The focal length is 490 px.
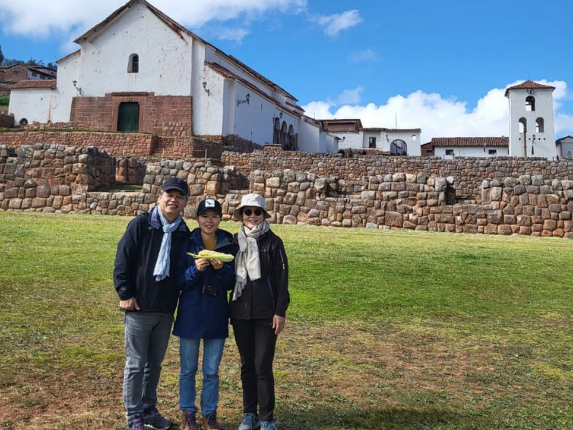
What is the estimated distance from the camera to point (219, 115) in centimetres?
3321

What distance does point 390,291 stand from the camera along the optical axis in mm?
6545

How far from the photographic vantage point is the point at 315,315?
5.44 metres

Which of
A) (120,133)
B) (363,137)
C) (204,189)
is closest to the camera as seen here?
(204,189)

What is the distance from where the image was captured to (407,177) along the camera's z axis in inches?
599

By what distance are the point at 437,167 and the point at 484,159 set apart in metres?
2.47

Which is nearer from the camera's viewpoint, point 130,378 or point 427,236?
point 130,378

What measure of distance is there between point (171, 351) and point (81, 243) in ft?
19.8

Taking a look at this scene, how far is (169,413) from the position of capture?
3.09 metres

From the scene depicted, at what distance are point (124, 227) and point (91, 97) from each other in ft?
86.5

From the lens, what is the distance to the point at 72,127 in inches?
1368

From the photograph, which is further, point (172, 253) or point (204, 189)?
point (204, 189)

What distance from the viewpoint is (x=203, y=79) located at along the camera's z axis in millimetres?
33618

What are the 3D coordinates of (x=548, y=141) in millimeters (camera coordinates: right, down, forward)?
(28007, -7840, 52507)

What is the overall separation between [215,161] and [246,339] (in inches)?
921

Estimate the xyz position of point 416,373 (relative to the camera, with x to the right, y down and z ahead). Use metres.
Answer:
(1.02, 1.24, 3.84)

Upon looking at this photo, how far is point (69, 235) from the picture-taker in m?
10.5

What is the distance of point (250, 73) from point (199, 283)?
41564 mm

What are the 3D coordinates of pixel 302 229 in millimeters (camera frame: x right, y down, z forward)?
(448, 406, 13713)

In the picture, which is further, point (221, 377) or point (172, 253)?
point (221, 377)

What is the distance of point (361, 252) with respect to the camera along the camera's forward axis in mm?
9688

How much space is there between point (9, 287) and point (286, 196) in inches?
420

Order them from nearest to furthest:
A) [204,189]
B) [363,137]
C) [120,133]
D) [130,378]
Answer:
[130,378] < [204,189] < [120,133] < [363,137]
